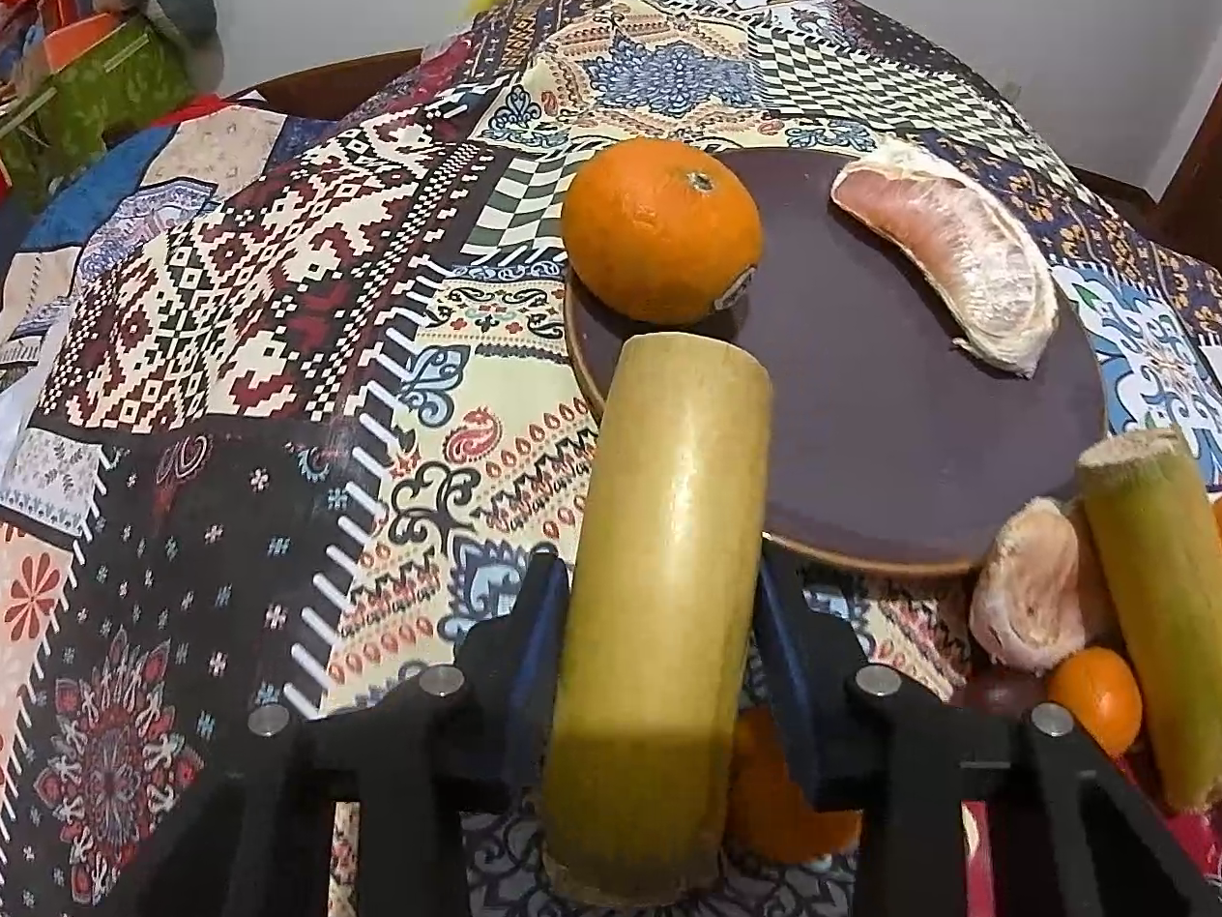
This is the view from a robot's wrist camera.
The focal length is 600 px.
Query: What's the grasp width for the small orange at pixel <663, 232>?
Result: 0.059 m
